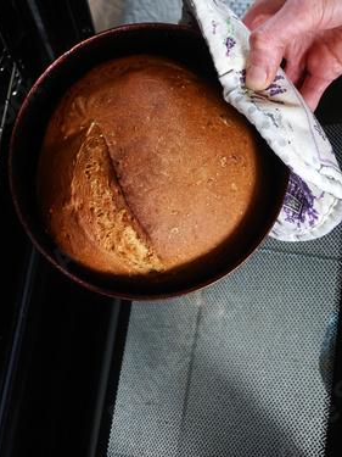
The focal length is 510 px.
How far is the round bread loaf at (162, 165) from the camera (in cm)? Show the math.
Edges: (37, 170), (261, 170)
True span ≈ 20.4 cm
Span in pixels = 261 - 37 = 224 px
Depth = focal length × true span / span in pixels = 510 × 20.4 / 224 = 46.4 cm
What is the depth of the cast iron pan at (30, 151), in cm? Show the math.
Edges: (69, 49), (217, 281)
True span ≈ 27.7 cm
Span in pixels = √((217 - 69)² + (281 - 49)²) = 275 px
Depth = focal length × true span / span in pixels = 510 × 27.7 / 275 = 51.4 cm
